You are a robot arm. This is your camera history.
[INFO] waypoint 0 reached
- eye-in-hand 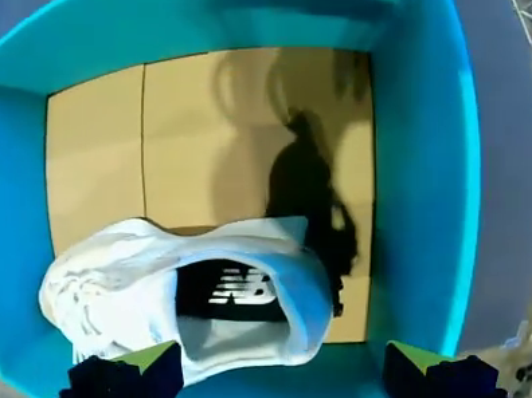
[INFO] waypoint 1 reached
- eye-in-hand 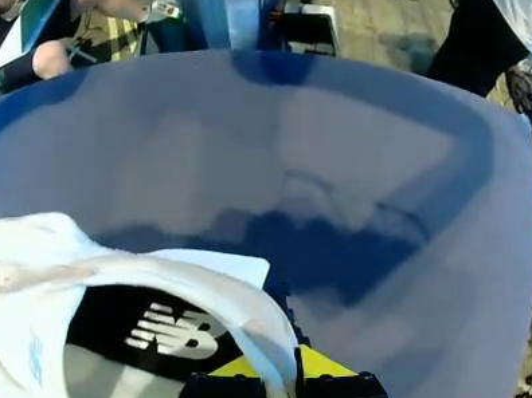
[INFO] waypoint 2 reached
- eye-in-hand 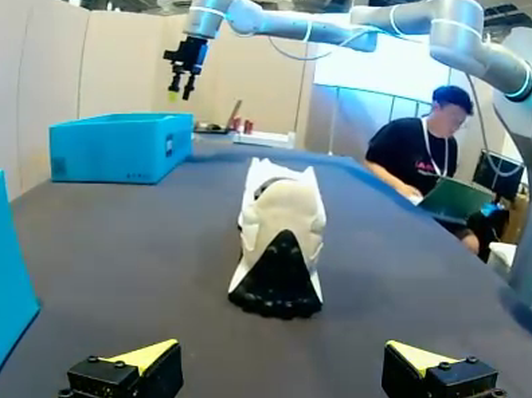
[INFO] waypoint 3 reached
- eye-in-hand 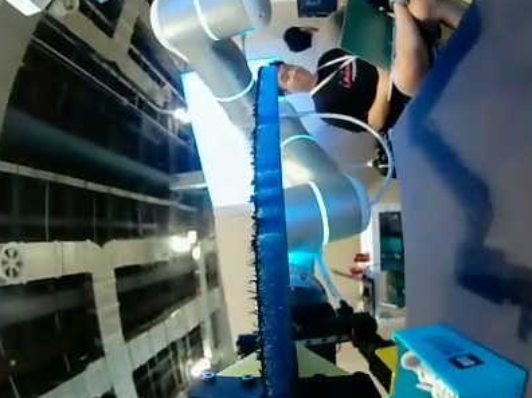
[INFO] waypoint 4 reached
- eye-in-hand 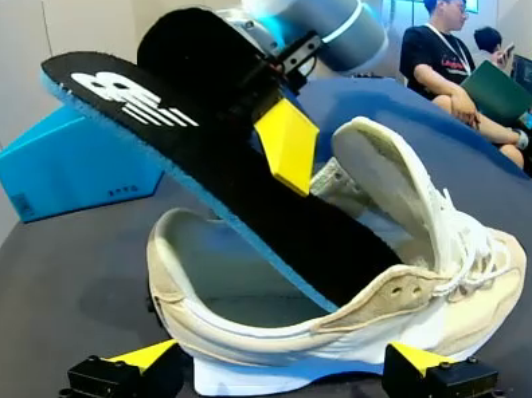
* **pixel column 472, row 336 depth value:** 13.3 centimeters.
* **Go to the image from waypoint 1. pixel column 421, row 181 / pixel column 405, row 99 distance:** 15.2 centimeters.
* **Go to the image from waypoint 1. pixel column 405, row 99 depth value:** 44.2 centimeters.
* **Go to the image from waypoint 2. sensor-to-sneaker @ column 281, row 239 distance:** 22.9 centimeters.
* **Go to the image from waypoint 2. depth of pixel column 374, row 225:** 49.9 centimeters.
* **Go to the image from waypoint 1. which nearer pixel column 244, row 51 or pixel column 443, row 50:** Pixel column 244, row 51.
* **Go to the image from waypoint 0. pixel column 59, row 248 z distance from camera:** 26.6 centimeters.
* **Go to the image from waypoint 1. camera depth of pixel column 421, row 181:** 41.9 centimeters.
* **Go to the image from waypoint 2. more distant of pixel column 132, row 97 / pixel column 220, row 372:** Pixel column 132, row 97.
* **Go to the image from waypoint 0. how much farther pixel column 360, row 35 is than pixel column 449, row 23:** 10.4 centimeters.
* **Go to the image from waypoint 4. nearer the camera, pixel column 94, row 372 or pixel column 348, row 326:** Pixel column 94, row 372.
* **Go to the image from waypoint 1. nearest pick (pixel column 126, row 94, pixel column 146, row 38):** Pixel column 126, row 94.
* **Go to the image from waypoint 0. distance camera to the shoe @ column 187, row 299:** 21.5 centimeters.
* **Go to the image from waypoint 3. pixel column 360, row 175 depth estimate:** 214.4 centimeters.
